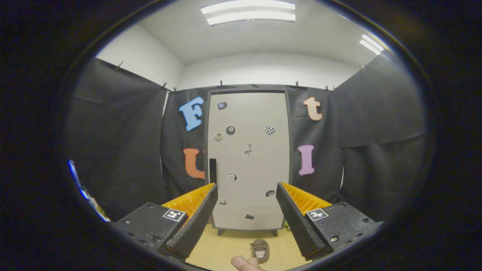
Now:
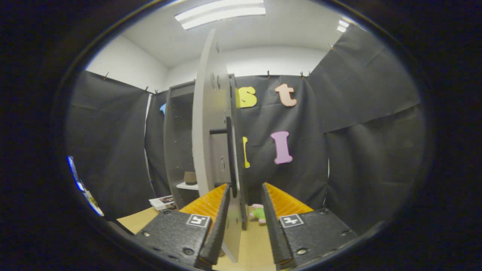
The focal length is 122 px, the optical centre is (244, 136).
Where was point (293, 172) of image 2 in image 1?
[313, 183]
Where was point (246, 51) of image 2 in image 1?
[272, 58]
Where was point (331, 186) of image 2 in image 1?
[342, 195]
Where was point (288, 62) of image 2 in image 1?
[313, 74]
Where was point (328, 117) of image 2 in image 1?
[347, 134]
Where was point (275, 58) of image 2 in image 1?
[300, 68]
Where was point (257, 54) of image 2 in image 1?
[283, 62]
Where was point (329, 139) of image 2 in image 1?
[347, 154]
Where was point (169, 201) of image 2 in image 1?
hidden
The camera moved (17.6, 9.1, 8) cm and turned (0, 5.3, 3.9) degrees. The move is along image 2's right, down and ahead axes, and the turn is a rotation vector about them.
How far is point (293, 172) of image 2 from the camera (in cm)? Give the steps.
Same point in image 1: (313, 183)
Lens distortion: too large to triangulate
Estimated depth ≈ 95.2 cm
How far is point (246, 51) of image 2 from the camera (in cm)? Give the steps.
Same point in image 1: (272, 58)
Lens distortion: too large to triangulate
Estimated depth ≈ 147.0 cm
